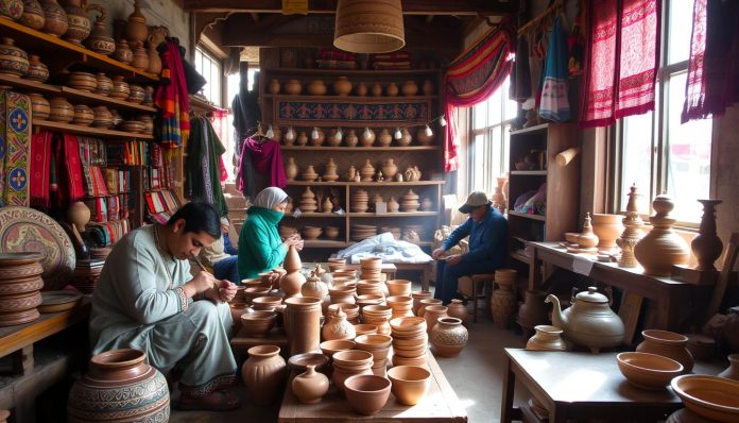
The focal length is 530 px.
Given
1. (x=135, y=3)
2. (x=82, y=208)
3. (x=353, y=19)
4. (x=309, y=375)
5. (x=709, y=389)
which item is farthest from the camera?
(x=135, y=3)

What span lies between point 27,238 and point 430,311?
250 cm

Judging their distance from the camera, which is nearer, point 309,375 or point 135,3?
point 309,375

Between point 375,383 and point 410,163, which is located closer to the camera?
point 375,383

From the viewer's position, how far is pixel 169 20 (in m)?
5.72

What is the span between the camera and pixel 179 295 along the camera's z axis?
9.01ft

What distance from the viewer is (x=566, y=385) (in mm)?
2119

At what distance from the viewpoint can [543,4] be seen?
502 cm

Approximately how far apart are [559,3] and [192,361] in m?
3.82

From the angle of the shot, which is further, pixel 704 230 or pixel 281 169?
pixel 281 169

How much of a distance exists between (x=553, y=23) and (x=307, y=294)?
3039mm

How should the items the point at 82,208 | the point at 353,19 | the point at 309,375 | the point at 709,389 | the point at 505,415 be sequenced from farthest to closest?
the point at 82,208
the point at 353,19
the point at 505,415
the point at 309,375
the point at 709,389

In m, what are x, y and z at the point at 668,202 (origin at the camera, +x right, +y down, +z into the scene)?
(1.58, -0.05, 2.83)

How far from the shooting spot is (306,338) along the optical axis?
2.65m

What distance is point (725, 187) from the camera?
2.84 metres

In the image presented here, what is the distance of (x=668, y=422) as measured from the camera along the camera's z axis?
176 cm

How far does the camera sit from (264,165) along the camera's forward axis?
23.4ft

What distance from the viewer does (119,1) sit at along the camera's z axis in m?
4.77

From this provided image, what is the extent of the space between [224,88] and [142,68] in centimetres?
365

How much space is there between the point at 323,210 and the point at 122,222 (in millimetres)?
3266

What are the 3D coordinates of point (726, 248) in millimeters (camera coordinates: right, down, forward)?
(1901, 195, 2846)

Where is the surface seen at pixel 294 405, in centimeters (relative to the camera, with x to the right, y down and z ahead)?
(-30, 77, 212)

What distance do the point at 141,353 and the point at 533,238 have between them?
12.1 feet
